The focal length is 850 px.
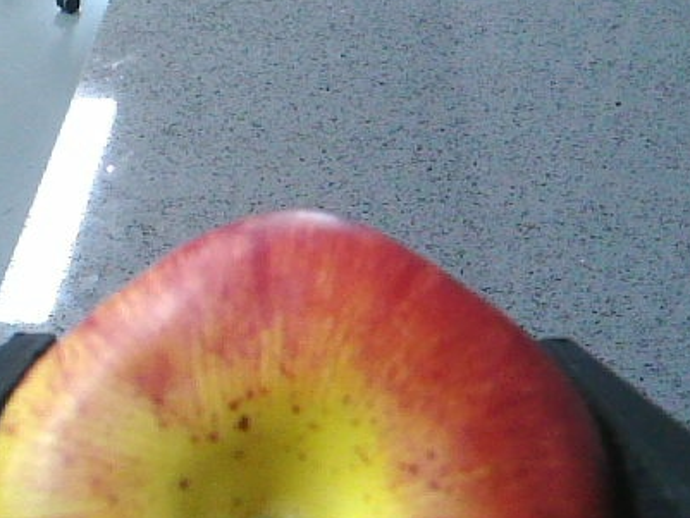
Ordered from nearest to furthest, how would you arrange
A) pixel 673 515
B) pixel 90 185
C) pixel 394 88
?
pixel 673 515
pixel 90 185
pixel 394 88

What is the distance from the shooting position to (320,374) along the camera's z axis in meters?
0.090

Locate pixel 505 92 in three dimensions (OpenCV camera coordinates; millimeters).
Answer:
(111, -117, 592)

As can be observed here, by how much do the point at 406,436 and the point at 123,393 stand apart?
0.030 m

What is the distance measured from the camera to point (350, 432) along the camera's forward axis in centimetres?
8.9

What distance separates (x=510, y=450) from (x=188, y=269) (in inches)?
1.57

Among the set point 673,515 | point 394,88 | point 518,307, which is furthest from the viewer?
point 394,88

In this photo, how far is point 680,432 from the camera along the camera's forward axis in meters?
0.097

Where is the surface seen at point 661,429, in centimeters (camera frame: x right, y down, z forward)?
(3.4, 1.8, 9.7)

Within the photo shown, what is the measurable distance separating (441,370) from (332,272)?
16 mm

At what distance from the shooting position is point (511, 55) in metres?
0.620

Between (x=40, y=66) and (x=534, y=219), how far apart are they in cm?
180.1

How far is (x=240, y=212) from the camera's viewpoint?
20.17 inches

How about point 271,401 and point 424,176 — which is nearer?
point 271,401

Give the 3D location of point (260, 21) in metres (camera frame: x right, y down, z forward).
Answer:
(-0.066, -0.187, 0.653)

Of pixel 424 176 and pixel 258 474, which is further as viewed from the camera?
pixel 424 176

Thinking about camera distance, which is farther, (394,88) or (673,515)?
(394,88)

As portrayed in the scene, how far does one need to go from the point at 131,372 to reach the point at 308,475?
0.021m

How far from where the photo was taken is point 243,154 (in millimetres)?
549

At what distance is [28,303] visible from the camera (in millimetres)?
468

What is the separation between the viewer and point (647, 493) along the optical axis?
0.286ft

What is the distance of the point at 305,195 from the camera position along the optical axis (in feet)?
1.718

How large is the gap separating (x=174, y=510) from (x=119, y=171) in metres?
0.479
